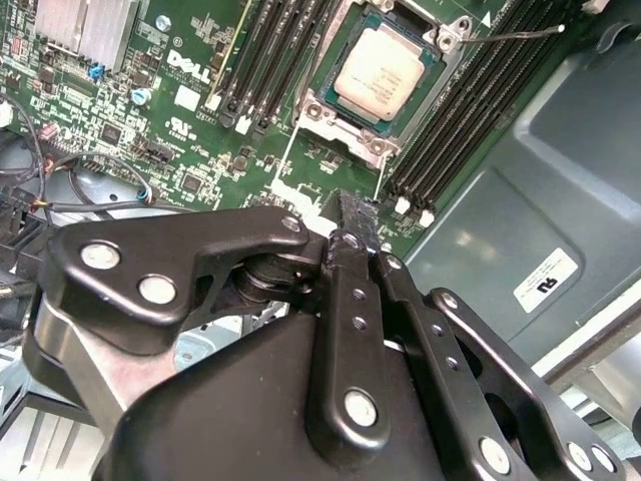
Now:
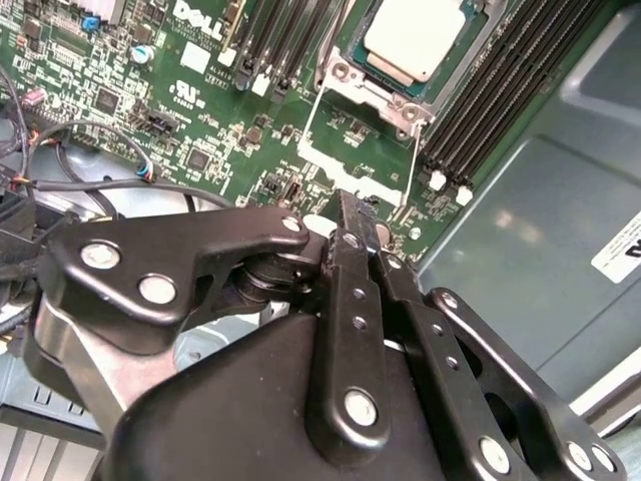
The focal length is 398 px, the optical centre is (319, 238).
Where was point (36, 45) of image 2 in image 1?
[50, 88]
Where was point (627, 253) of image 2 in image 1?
[538, 288]
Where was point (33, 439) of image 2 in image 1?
[51, 420]
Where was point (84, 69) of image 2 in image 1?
[91, 107]
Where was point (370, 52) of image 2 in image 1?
[339, 95]
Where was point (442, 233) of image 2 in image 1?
[410, 248]
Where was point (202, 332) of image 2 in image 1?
[192, 337]
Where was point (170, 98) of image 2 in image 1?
[166, 132]
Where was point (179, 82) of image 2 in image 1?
[174, 118]
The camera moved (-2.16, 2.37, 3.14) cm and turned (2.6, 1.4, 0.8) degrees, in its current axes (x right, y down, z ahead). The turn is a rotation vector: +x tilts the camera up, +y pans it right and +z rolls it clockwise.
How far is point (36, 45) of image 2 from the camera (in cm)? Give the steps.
Match in image 1: (50, 88)
Lens distortion: small
Without the rotation = (50, 88) rotated by (-2.6, -1.4, -0.8) degrees = (38, 110)
Disparity in y = 110 - 45 = 65 px
Pixels from centre = 110 - 238 = -128 px
Depth = (focal length * move down - pixels from centre * move ahead) / disparity = (398 * 2.37 - (-128) * 3.14) / 65 = (943.26 - (-401.92)) / 65 = 1345.18 / 65 = 20.7 cm
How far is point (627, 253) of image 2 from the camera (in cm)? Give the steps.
Match in image 1: (538, 288)
Lens distortion: small
Without the rotation = (538, 288) rotated by (-2.6, -1.4, -0.8) degrees = (528, 303)
Disparity in x = 528 - 627 = -99 px
Pixels from centre = 528 - 319 = 209 px
Depth = (focal length * move right - pixels from centre * move ahead) / disparity = (398 * (-2.16) - 209 * 3.14) / (-99) = (-859.68 - 656.26) / (-99) = -1515.94 / (-99) = 15.3 cm
